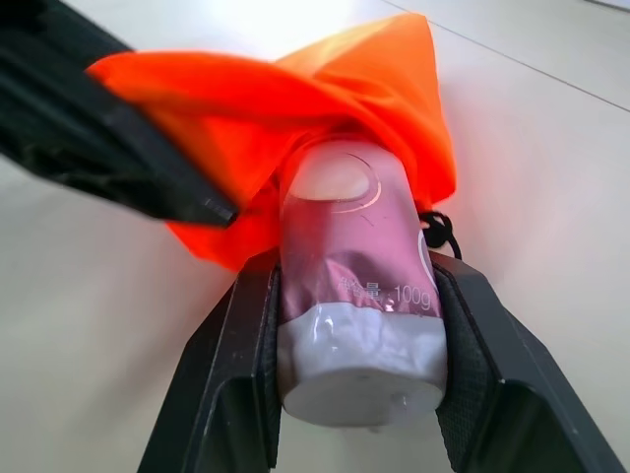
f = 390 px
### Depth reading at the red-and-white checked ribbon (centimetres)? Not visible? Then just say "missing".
missing

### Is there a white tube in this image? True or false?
True

